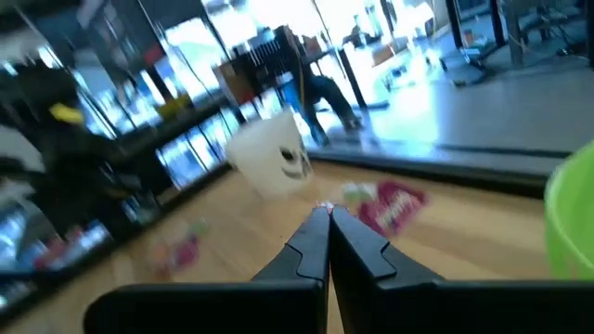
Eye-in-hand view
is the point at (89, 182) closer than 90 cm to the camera Yes
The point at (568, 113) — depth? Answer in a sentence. The point at (568, 113) sits about 182 cm away.
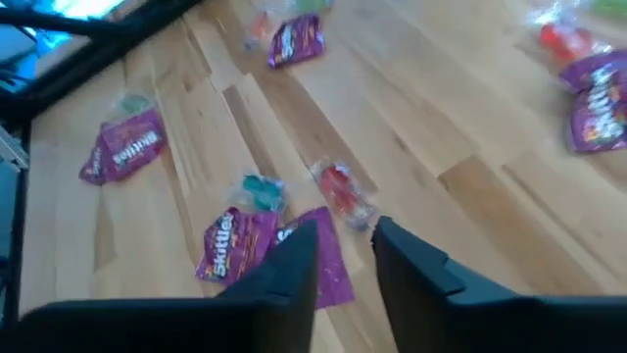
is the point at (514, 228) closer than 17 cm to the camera No
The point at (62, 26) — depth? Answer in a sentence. The point at (62, 26) sits about 46 cm away.
